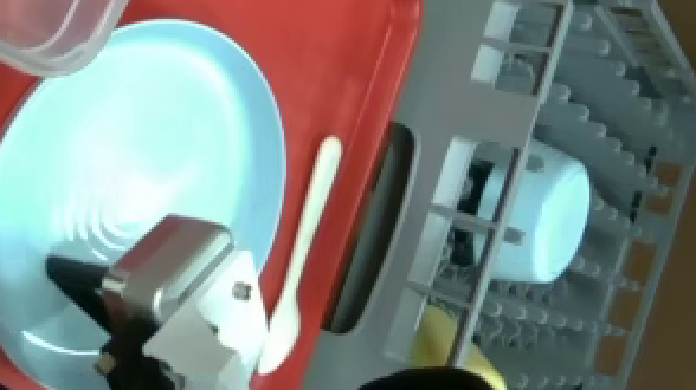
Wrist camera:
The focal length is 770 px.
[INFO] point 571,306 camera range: 804 mm.
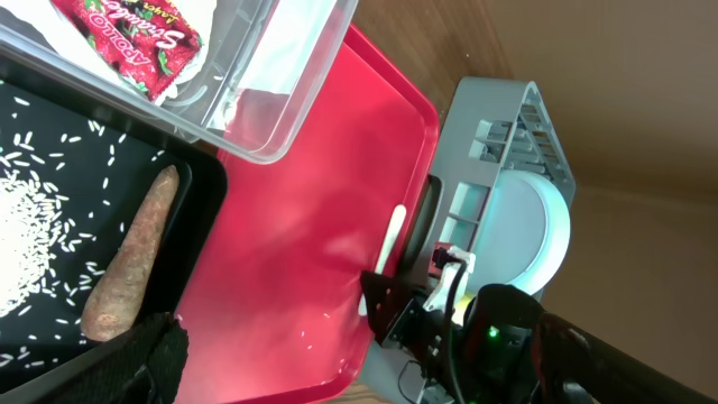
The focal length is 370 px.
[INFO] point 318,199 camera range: 387 mm.
